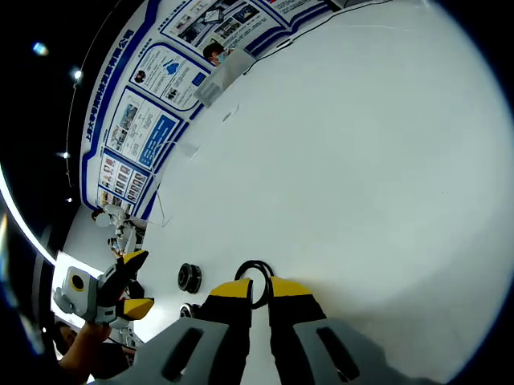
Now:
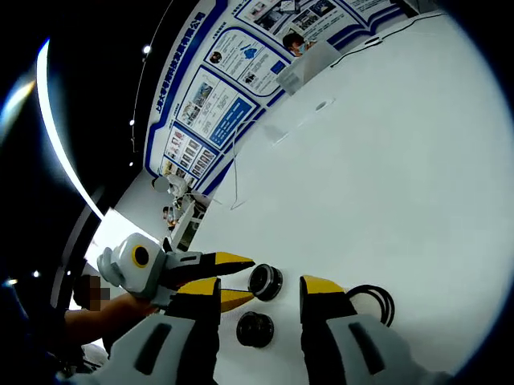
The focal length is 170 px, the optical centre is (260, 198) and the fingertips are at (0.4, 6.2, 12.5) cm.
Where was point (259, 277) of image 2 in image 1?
[183, 274]
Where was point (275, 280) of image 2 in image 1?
[194, 274]
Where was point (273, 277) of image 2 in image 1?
[192, 272]
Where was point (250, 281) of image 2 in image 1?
[178, 280]
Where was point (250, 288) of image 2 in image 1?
[180, 285]
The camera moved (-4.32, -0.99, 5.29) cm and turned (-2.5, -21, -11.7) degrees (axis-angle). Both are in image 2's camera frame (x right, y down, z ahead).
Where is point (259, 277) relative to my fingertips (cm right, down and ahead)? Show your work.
Same point in image 1: (183, 274)
Lens distortion: too large to triangulate
Estimated depth ~ 17.5 cm
Right of the camera ~ -0.1 cm
Down from the camera ~ 8.8 cm
From the fingertips = (right, down, depth) - fingertips = (-0.1, 8.8, 17.5) - (0.4, 6.2, 12.5) = (-0.5, 2.6, 5.0) cm
Between the fingers? no
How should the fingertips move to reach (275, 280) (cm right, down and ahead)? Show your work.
Same point in image 1: (194, 274)
Lens distortion: noticeable, but triangulation still works here
With the camera's turn undone = (194, 274) rotated by (2.5, 21, 11.7) degrees = (248, 252)
Parallax in y = 252 - 280 = -28 px
Pixels from centre = 252 - 198 = 54 px
Depth = (focal length * move down - pixels from centre * move ahead) / parallax = (170 * (-0.99) - 54 * 5.29) / (-28) = (-168.3 - 285.66) / (-28) = -453.96 / (-28) = 16.2 cm
Right of the camera ~ 1.5 cm
Down from the camera ~ 8.5 cm
From the fingertips = (right, down, depth) - fingertips = (1.5, 8.5, 16.2) - (0.4, 6.2, 12.5) = (1.1, 2.3, 3.7) cm
Between the fingers? no
